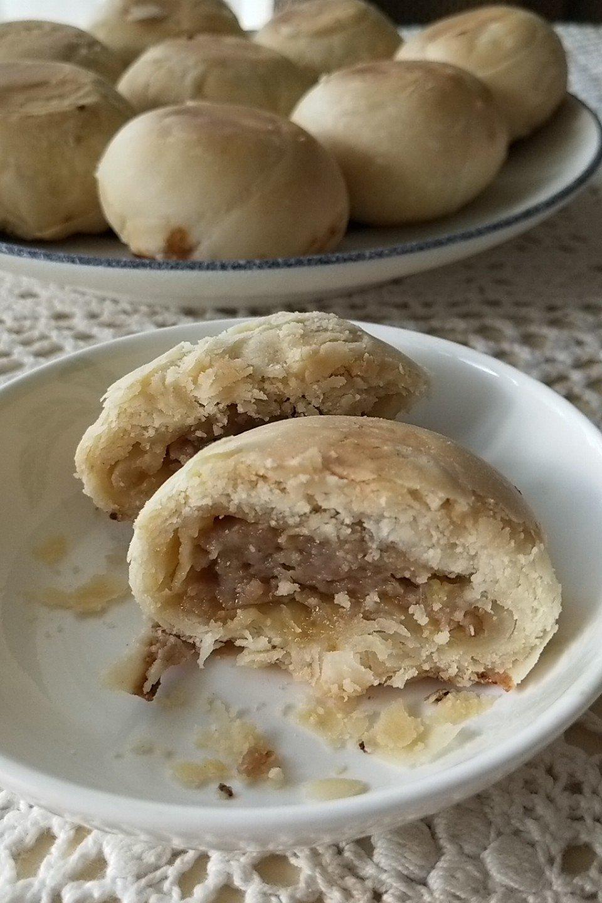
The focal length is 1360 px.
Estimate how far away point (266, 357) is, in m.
0.23
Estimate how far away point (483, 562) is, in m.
0.20
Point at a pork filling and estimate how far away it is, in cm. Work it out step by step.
Position in the image: (320, 576)
Edges: (189, 557), (476, 598)
Span in pixels = sqrt((476 - 189)^2 + (598 - 557)^2) = 290 px
True span: about 4.6 cm
Distance = focal length * true span / span in pixels = 1360 * 4.6 / 290 = 21.6 cm
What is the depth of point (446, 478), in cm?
19.7
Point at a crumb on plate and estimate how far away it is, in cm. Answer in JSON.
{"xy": [333, 788], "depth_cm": 18.7}
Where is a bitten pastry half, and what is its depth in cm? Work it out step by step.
Position in the image: (349, 558)
Edges: (137, 529), (559, 587)
Span in pixels = sqrt((559 - 137)^2 + (587 - 529)^2) = 426 px
True span: about 6.5 cm
Distance = focal length * true span / span in pixels = 1360 * 6.5 / 426 = 20.8 cm
